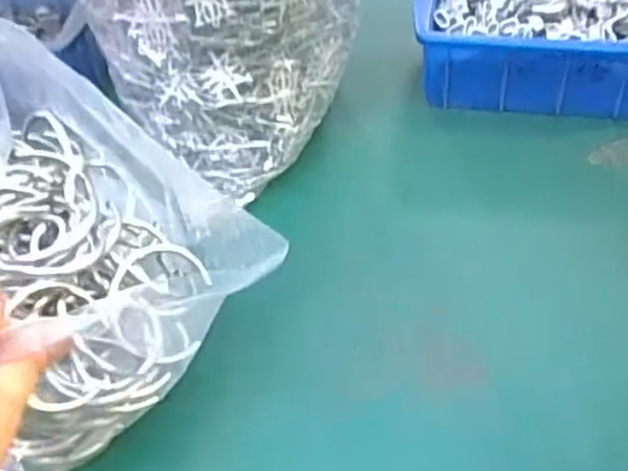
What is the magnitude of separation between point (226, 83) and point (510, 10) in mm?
234

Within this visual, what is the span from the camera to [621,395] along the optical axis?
0.391m

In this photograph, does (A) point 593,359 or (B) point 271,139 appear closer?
(A) point 593,359

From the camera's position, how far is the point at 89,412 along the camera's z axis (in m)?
0.374

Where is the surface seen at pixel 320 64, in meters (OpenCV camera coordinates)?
(0.006, -0.118, 0.496)

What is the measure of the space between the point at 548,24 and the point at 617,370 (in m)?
0.277

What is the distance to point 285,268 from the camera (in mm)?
485

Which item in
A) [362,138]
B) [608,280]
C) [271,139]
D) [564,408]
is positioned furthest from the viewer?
[362,138]

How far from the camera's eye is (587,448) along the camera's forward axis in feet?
1.224

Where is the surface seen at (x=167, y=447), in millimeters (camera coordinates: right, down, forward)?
(-83, 121, 405)

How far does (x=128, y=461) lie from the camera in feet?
1.314

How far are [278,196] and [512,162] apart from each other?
0.179 metres

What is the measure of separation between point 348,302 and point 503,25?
25.5 cm

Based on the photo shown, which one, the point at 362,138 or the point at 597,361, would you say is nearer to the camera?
the point at 597,361

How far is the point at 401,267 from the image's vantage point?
0.472 m

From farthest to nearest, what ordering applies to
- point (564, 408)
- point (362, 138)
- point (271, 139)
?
1. point (362, 138)
2. point (271, 139)
3. point (564, 408)

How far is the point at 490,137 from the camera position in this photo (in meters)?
0.552

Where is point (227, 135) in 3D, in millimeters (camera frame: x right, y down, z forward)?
(-59, -69, 504)

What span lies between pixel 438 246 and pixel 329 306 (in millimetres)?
87

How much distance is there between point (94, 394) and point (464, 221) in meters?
0.264

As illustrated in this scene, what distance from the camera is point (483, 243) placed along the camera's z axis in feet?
1.547

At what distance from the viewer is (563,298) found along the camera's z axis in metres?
0.440

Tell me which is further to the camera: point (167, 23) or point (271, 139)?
point (271, 139)
